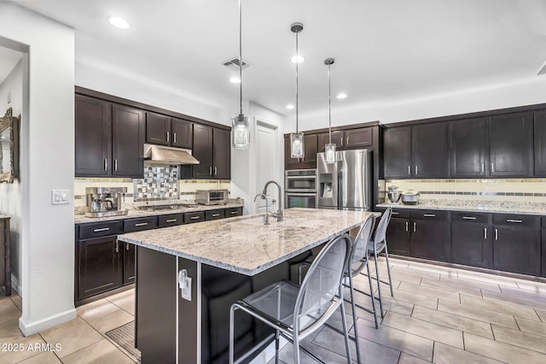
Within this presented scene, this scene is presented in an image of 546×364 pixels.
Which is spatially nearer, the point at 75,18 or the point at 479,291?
the point at 75,18

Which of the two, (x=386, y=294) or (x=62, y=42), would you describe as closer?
(x=62, y=42)

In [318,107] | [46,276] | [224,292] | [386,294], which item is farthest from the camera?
[318,107]

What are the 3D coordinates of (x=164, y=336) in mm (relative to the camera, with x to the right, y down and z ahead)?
(-658, 931, 1617)

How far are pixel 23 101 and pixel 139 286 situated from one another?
6.32 ft

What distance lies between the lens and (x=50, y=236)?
2.34m

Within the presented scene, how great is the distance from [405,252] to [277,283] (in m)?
3.26

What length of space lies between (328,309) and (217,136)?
12.7 ft

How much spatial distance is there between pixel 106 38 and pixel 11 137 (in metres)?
1.52

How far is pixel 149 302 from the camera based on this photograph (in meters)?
1.71

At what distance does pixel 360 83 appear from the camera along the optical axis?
392 centimetres

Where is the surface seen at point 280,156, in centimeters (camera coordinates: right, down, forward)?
(15, -54, 571)

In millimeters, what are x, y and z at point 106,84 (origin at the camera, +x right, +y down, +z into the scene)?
(-2190, -1282, 3510)

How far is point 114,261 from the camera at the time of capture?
9.67ft

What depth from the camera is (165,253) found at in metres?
1.59

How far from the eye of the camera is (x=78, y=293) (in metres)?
2.65

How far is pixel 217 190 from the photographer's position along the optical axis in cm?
466

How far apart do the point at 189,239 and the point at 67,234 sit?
1592 millimetres

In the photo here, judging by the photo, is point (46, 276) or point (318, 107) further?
point (318, 107)

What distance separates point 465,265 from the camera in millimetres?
3803

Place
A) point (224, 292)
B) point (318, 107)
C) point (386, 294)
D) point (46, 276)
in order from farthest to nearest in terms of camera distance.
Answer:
point (318, 107) > point (386, 294) > point (46, 276) > point (224, 292)

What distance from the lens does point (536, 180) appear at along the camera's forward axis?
12.6 feet

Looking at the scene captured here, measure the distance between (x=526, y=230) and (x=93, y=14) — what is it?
5353 millimetres
